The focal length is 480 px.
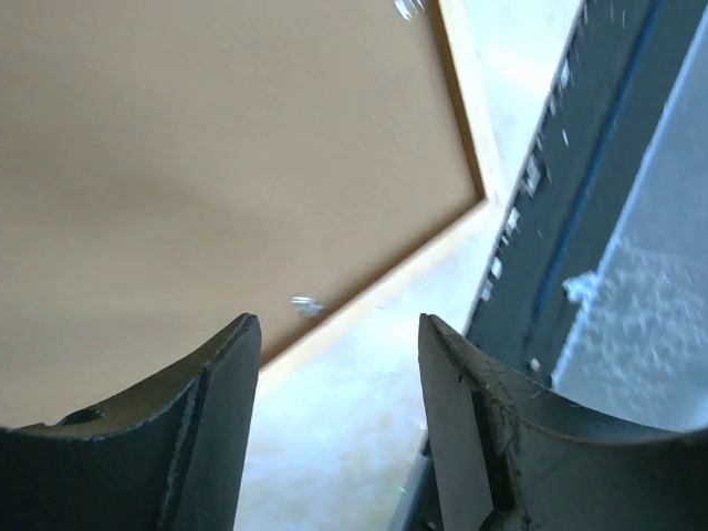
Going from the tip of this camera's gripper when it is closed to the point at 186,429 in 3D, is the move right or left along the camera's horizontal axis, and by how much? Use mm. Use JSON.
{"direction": "left", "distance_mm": 23}

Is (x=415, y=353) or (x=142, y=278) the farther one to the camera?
(x=415, y=353)

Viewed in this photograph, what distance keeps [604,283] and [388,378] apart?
0.685 ft

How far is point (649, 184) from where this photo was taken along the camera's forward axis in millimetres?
379

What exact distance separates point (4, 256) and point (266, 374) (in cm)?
12.5

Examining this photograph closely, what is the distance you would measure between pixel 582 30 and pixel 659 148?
0.439ft

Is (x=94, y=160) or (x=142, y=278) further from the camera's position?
(x=142, y=278)

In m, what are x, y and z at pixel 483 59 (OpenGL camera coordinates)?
(0.070, 0.112, -0.261)

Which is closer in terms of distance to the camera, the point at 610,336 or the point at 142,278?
the point at 142,278

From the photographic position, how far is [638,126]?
13.64 inches

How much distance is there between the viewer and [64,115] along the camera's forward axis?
16.6 cm

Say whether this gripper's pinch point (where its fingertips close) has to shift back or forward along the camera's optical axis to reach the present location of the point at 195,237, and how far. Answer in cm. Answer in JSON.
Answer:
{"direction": "forward", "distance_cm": 5.5}

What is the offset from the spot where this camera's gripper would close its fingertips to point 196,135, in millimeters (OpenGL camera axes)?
(-60, 72, -44)

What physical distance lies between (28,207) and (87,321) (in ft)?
0.172

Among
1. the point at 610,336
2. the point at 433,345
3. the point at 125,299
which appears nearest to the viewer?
the point at 433,345

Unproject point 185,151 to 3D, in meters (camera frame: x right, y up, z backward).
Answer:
(-0.069, 0.047, -0.192)

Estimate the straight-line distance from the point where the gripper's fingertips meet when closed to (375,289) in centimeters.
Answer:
11.5

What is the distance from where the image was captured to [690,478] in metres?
0.039

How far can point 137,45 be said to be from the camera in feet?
0.566

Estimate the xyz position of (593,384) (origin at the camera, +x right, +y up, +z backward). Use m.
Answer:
(0.219, -0.109, -0.443)

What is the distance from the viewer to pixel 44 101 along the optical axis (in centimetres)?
16.2

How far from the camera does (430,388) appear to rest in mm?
131

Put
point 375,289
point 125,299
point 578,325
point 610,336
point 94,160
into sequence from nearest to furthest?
1. point 94,160
2. point 125,299
3. point 375,289
4. point 578,325
5. point 610,336

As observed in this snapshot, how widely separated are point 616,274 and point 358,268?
0.845 ft

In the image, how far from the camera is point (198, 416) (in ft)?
0.280

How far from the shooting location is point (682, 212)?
0.421 meters

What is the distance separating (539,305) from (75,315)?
11.90 inches
